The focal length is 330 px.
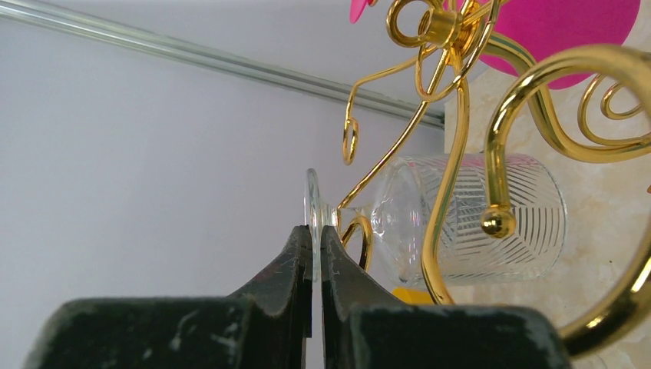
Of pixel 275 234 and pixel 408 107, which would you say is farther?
pixel 408 107

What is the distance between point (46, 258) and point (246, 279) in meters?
0.323

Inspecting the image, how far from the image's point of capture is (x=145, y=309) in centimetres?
3.3

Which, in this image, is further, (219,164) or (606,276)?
(219,164)

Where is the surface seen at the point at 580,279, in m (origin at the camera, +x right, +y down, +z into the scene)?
(0.294, 0.107, 0.378)

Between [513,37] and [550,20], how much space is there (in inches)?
0.87

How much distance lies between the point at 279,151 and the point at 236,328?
0.660 meters

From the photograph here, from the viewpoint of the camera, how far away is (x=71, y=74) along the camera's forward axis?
2.029 ft

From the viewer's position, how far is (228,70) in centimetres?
68.5

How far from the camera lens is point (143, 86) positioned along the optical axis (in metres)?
0.646

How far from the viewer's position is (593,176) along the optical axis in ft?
1.269

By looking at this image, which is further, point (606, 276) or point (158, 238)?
point (158, 238)

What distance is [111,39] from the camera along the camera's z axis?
2.098ft

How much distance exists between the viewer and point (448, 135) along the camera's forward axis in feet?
2.342

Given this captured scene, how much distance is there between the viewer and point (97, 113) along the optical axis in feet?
2.010

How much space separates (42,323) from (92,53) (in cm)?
48.8

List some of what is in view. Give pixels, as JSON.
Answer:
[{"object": "clear ribbed wine glass", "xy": [476, 223]}, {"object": "curls", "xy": [454, 154]}]

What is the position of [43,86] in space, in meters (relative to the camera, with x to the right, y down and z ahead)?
(-0.518, -0.183, 0.601)
